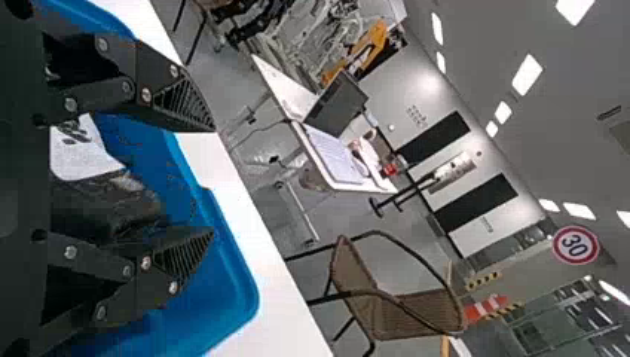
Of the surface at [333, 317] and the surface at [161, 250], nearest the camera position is the surface at [161, 250].
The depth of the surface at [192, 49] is 2.14m.
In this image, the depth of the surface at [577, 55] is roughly 3.29m.
